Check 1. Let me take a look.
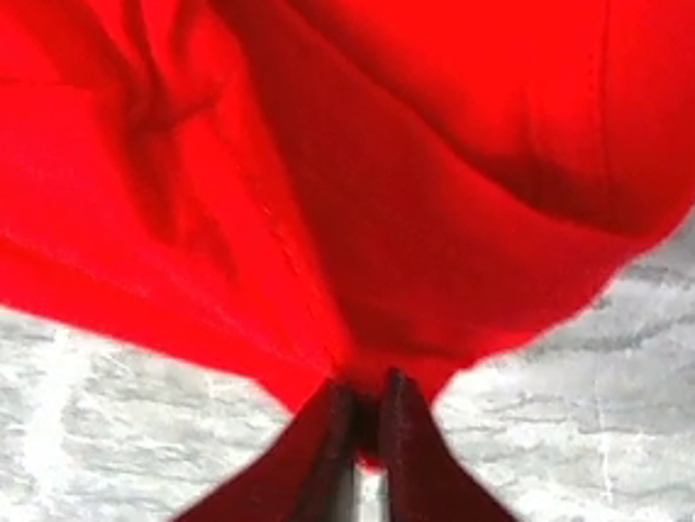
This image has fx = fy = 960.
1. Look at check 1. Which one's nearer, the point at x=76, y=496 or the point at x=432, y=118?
The point at x=432, y=118.
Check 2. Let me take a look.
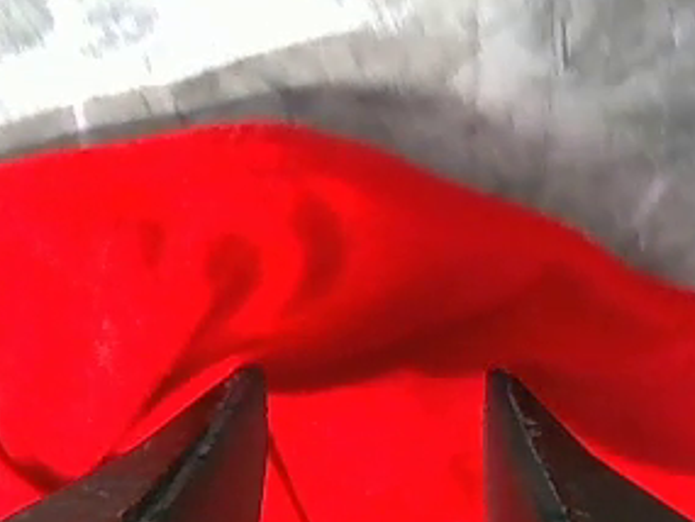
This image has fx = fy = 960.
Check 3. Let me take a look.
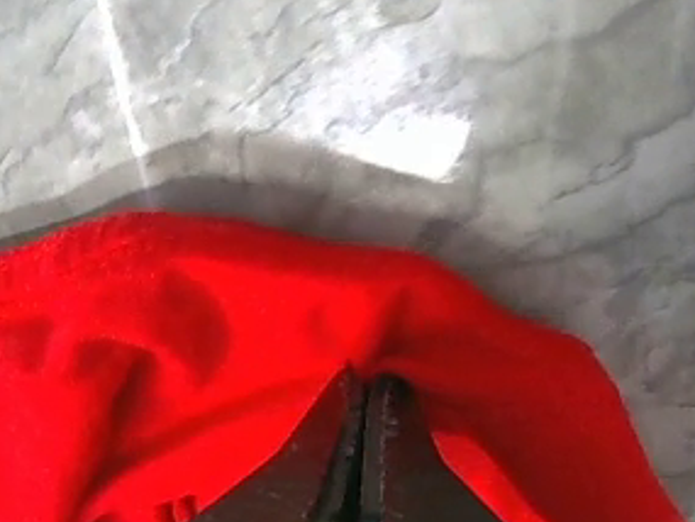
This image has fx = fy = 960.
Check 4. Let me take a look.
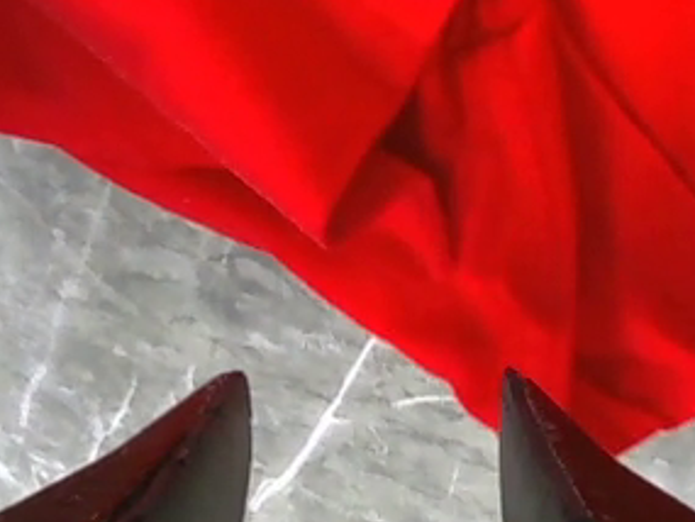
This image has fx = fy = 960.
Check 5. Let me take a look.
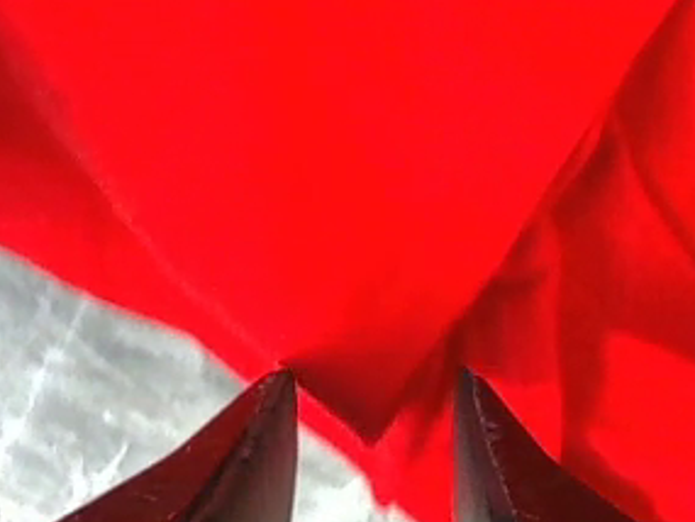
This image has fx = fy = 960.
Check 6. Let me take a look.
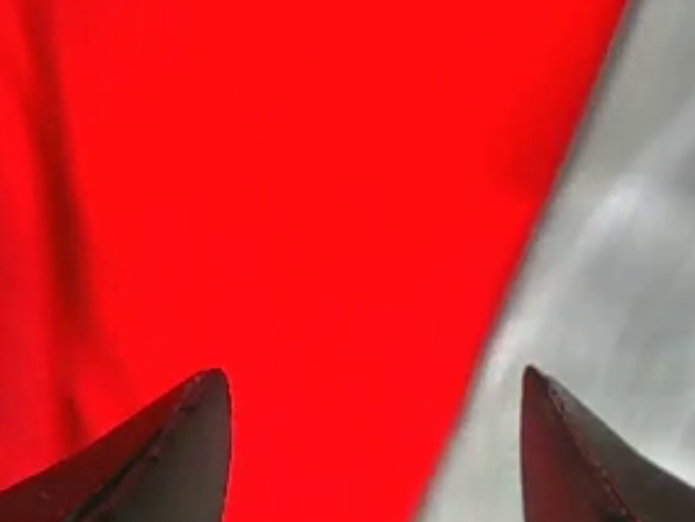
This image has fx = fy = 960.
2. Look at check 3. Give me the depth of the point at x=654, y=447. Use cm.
14.0 centimeters.
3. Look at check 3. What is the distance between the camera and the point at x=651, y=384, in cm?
13.5 centimeters.
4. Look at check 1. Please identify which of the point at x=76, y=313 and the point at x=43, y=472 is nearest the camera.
The point at x=76, y=313.
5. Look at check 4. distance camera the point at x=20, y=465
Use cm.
34.5 centimeters.
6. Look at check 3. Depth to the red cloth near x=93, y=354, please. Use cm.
16.4 centimeters.
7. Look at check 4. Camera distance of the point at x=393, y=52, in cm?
14.7 centimeters.
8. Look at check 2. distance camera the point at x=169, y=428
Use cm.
11.9 centimeters.
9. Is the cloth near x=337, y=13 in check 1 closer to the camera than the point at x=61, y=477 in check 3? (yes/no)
Yes.
